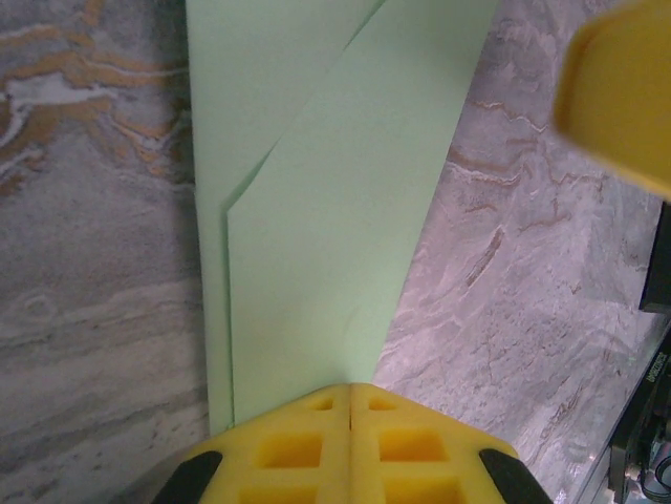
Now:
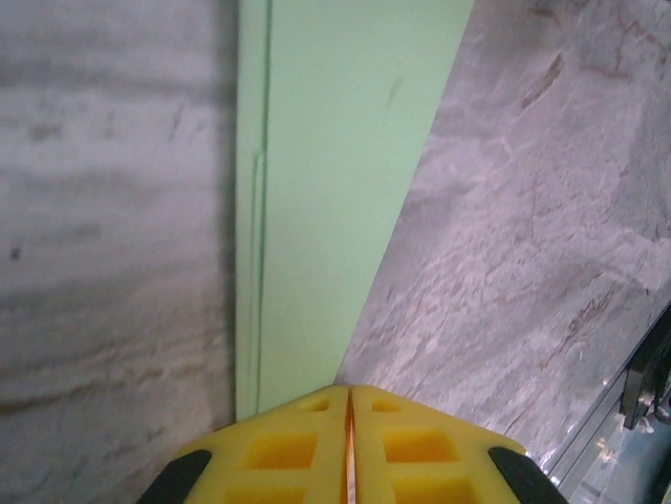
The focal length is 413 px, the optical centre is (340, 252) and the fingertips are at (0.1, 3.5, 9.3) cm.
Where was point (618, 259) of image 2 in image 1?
[582, 359]
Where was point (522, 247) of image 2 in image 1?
[482, 391]
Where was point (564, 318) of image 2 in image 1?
[534, 431]
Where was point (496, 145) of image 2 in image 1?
[446, 324]
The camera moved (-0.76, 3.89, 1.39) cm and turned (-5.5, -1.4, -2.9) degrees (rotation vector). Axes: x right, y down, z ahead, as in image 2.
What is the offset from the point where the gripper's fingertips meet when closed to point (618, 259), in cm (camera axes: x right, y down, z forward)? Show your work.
Same point in image 1: (582, 359)
Lens distortion: small
With the camera's turn undone = (582, 359) rotated by (5.5, 1.4, 2.9) degrees = (586, 331)
Shift in y = 331 - 259 = 72 px
Pixels from centre = 331 - 252 = 79 px
Depth = (focal length * move down - pixels from centre * move ahead) / shift = (413 * 3.89 - 79 * 1.39) / 72 = (1606.57 - 109.81) / 72 = 1496.76 / 72 = 20.8 cm
Right of the camera ~ 14.2 cm
Down from the camera ~ 0.4 cm
Offset = (right, down, depth) - fingertips = (14.2, 0.4, 20.8) - (0.1, 3.5, 9.3) = (14.1, -3.1, 11.5) cm
If I closed now, would that point be between the fingertips? no
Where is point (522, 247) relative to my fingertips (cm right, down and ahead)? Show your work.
Same point in image 1: (482, 391)
Lens distortion: small
With the camera's turn undone = (482, 391) rotated by (5.5, 1.4, 2.9) degrees = (483, 356)
Shift in y = 356 - 247 = 109 px
Pixels from centre = 356 - 252 = 104 px
Depth = (focal length * move down - pixels from centre * move ahead) / shift = (413 * 3.89 - 104 * 1.39) / 109 = (1606.57 - 144.56) / 109 = 1462.01 / 109 = 13.4 cm
Right of the camera = (x - centre x) * depth / focal length = (522 - 340) * 13.4 / 413 = 5.9 cm
Down from the camera = (y - centre y) * depth / focal length = (247 - 252) * 13.4 / 413 = -0.2 cm
Offset = (right, down, depth) - fingertips = (5.9, -0.2, 13.4) - (0.1, 3.5, 9.3) = (5.8, -3.7, 4.1) cm
If I closed now, would that point be between the fingertips? no
